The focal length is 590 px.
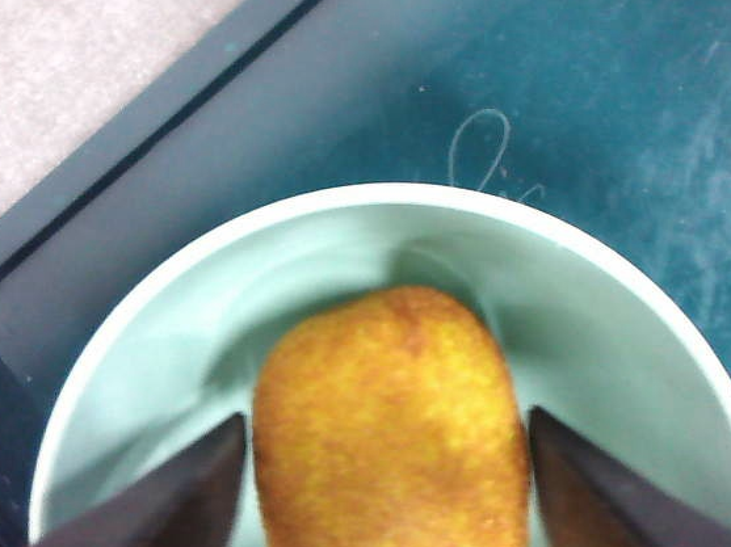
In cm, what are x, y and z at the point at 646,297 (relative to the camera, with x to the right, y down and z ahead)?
(4.5, 0.4, 9.5)

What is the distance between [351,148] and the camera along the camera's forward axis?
0.508 ft

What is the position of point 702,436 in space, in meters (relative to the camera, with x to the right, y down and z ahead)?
(0.057, 0.028, 0.099)

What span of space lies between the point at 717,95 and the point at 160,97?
140 mm

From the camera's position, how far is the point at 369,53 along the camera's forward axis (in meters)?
0.153

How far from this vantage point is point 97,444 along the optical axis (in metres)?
0.109

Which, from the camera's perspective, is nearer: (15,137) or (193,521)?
(193,521)

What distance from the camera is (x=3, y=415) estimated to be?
165 mm

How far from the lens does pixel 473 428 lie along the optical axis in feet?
0.342

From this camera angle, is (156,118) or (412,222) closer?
(412,222)

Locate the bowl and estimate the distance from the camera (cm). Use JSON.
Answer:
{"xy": [616, 323], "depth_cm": 10.6}

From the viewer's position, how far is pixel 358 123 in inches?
6.07

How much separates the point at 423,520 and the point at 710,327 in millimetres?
93

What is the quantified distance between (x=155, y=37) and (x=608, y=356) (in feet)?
0.451

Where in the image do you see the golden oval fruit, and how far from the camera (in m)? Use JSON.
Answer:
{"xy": [393, 446], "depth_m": 0.103}

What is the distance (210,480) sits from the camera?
101mm

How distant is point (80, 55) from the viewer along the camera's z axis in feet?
0.537

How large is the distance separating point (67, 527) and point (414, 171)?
0.353ft
